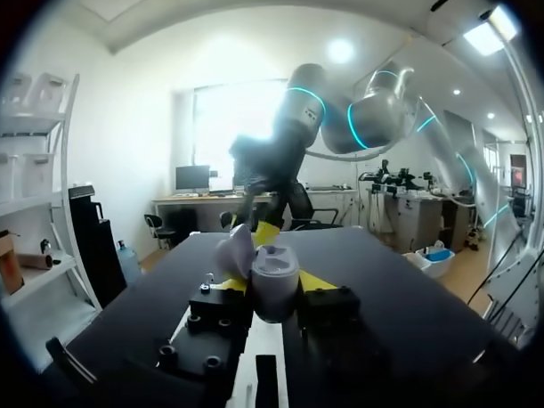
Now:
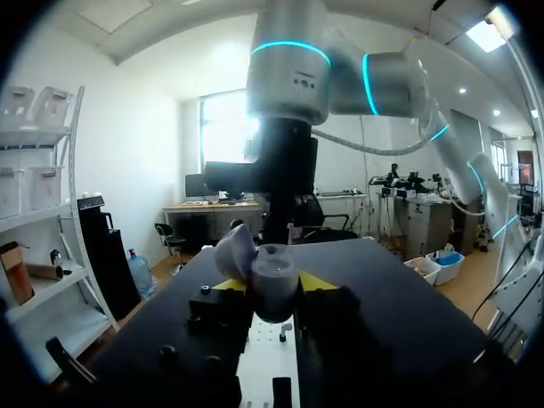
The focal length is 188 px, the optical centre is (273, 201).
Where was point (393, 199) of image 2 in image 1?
[383, 195]
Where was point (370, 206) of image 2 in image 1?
[360, 202]
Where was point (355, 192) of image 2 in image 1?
[345, 188]
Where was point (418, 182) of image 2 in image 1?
[408, 178]
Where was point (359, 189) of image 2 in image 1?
[349, 184]
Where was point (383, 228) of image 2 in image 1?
[372, 224]
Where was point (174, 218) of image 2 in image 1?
[163, 210]
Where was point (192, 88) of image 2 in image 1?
[186, 80]
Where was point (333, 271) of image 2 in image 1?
[321, 255]
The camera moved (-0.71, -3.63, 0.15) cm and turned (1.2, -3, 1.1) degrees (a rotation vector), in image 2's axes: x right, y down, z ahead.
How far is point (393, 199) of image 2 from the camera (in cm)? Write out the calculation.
Match in image 1: (383, 195)
Lens distortion: too large to triangulate
Estimated depth ≈ 194.2 cm
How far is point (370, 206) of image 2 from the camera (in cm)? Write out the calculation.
Match in image 1: (360, 202)
Lens distortion: too large to triangulate
Estimated depth ≈ 238.0 cm
